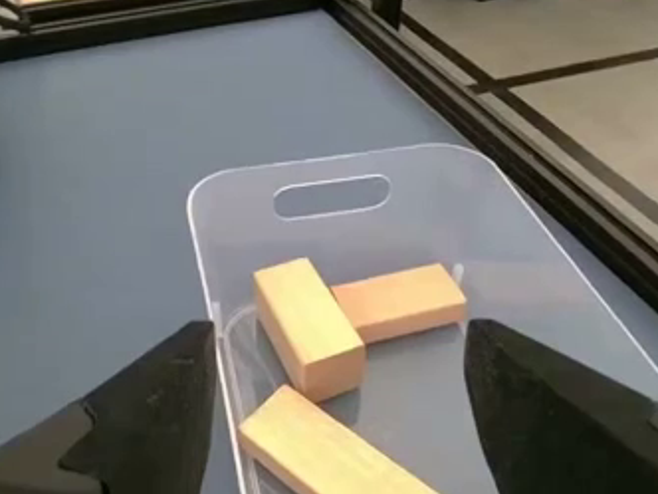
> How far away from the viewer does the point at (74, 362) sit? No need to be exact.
That's 12 in.
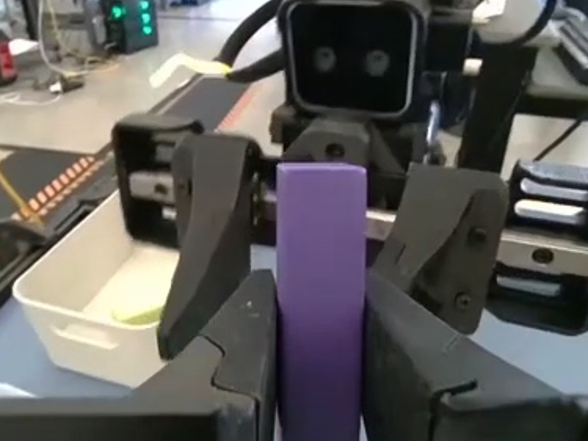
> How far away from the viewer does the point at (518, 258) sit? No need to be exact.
That's 7 in.
